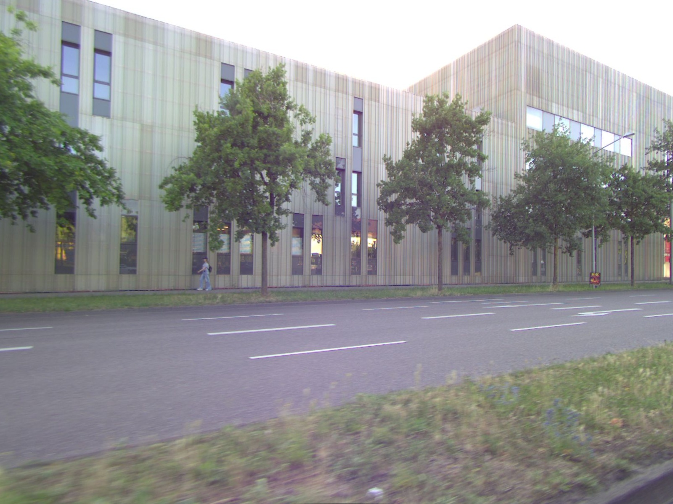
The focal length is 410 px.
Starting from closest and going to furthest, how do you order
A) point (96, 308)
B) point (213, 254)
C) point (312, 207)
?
point (96, 308), point (213, 254), point (312, 207)

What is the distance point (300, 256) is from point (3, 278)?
47.2ft

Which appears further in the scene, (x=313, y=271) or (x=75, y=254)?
(x=313, y=271)

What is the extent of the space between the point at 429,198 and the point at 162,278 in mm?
14300

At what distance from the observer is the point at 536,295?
20.2m

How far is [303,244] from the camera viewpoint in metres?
25.9

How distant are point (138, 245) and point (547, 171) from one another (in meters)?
23.2

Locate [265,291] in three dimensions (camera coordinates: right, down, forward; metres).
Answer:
(-2.96, 1.58, 17.37)

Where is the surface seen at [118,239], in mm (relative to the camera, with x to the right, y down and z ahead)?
(-10914, -606, 21036)

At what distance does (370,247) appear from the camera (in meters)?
28.8

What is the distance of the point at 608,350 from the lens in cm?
655

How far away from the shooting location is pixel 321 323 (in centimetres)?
991

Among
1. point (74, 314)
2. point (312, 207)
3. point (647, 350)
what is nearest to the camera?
point (647, 350)

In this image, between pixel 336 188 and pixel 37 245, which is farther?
pixel 336 188

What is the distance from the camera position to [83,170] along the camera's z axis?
1354cm

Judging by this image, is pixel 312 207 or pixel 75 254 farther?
pixel 312 207

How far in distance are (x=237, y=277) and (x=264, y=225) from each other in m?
7.73

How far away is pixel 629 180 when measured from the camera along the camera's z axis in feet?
102

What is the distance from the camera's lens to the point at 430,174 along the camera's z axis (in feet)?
65.9

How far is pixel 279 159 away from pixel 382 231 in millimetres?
14479

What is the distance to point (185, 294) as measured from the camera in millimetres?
15577

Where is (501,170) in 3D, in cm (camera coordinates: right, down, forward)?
(1407, -664, 3498)

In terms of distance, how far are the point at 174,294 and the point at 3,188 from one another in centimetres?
715
